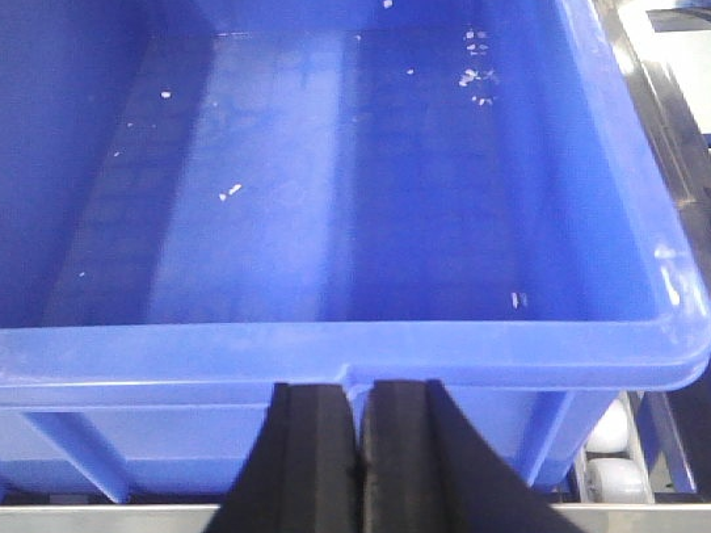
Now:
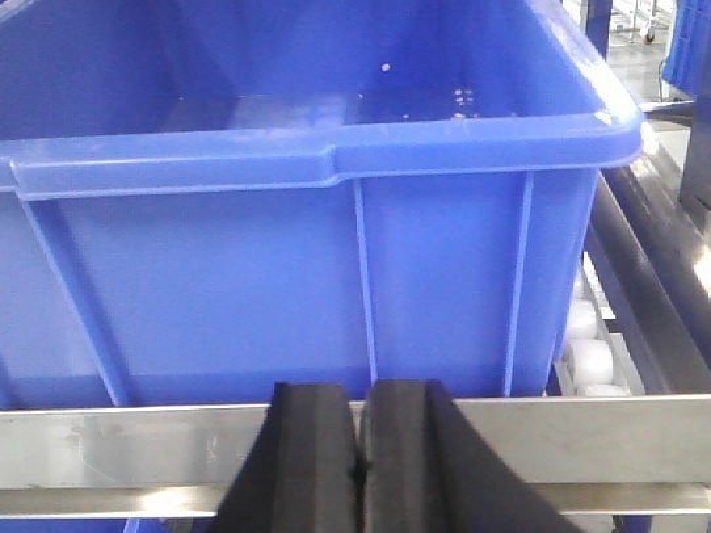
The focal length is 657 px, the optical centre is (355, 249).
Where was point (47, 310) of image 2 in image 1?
[33, 438]
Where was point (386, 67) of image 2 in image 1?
[388, 3]
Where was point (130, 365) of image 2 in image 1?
[130, 466]
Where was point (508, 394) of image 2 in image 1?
hidden
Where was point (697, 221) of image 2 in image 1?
out of view
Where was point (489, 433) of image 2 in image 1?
out of view
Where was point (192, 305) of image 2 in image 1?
[190, 438]
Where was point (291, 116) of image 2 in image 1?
[281, 67]
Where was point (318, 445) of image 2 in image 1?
on the gripper
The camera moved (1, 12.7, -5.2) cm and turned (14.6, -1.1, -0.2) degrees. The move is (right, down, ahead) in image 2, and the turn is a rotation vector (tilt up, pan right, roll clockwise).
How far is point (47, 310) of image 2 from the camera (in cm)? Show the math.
Match in image 1: (33, 438)
Lens distortion: small
With the camera's turn undone = (33, 438) rotated by (-14.6, 1.1, 0.2) degrees = (11, 634)
Disparity in y = 634 - 310 = 324 px
Pixels from centre = 634 - 249 = 385 px
Depth = (focal length * move down - pixels from centre * move ahead) / disparity = (657 * 12.7 - 385 * (-5.2)) / 324 = (8343.9 - (-2002)) / 324 = 10345.9 / 324 = 31.9 cm
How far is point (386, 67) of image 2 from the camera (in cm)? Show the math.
Match in image 1: (388, 3)
Lens distortion: small
With the camera's turn undone = (388, 3) rotated by (-14.6, 1.1, 0.2) degrees = (399, 181)
Disparity in y = 181 - 67 = 114 px
Pixels from centre = 181 - 249 = -68 px
Depth = (focal length * move down - pixels from centre * move ahead) / disparity = (657 * 12.7 - (-68) * (-5.2)) / 114 = (8343.9 - 353.6) / 114 = 7990.3 / 114 = 70.1 cm
